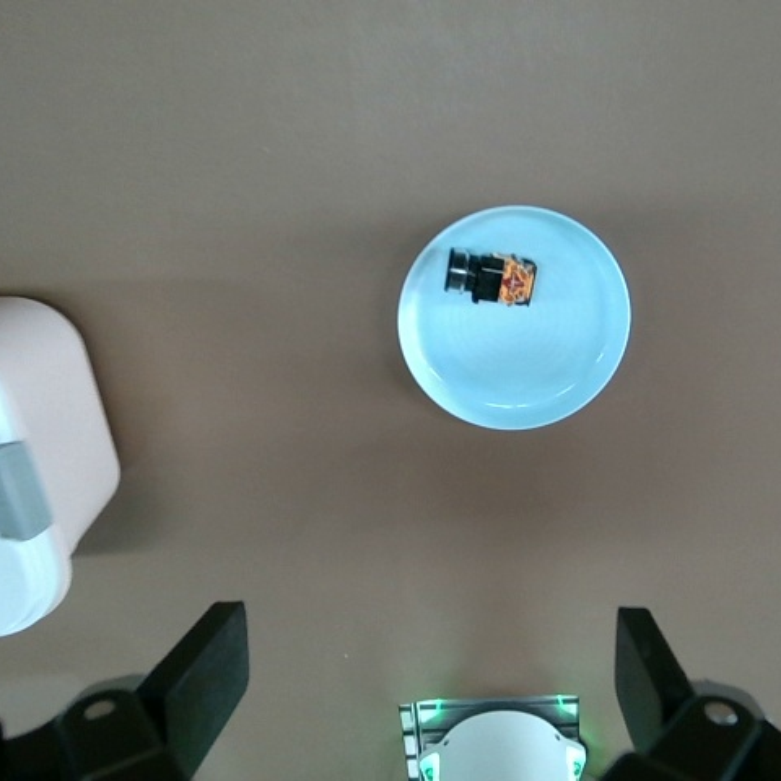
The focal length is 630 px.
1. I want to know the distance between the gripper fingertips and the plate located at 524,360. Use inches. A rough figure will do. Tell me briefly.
Approximately 15 inches.
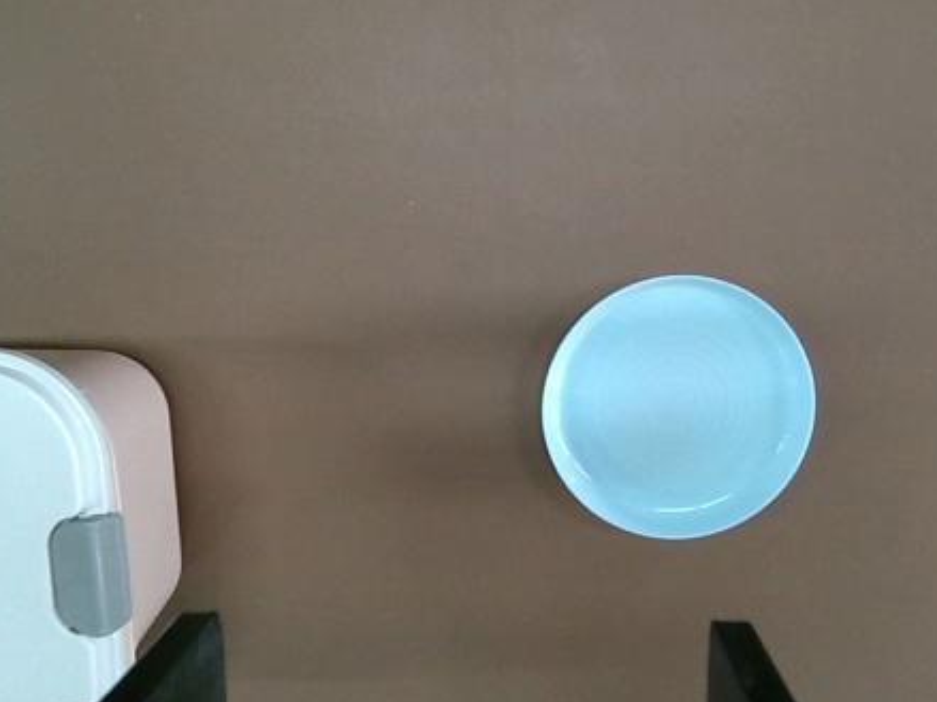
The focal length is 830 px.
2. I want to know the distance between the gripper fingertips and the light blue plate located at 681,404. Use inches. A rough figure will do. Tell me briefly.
Approximately 17 inches.
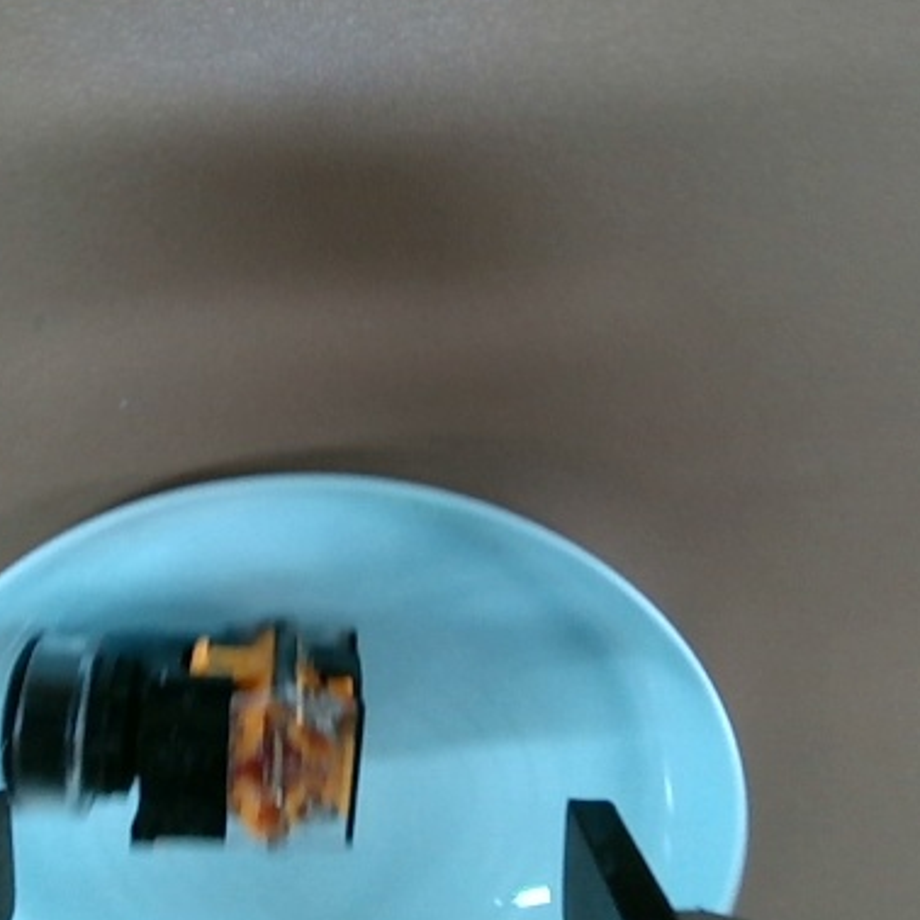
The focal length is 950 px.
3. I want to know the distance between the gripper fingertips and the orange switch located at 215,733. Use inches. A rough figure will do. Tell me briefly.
Approximately 1 inch.
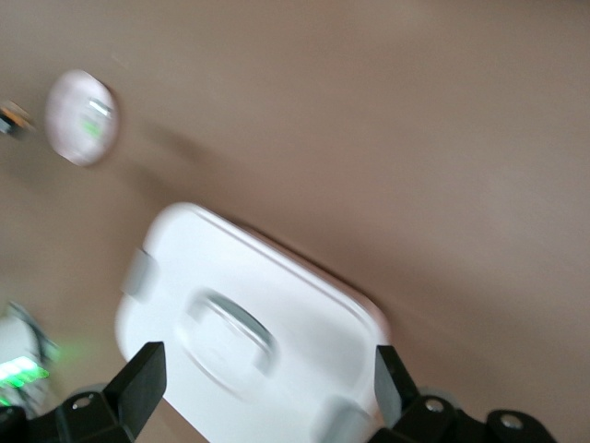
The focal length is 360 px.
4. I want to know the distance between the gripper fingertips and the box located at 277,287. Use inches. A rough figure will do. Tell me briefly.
Approximately 8 inches.
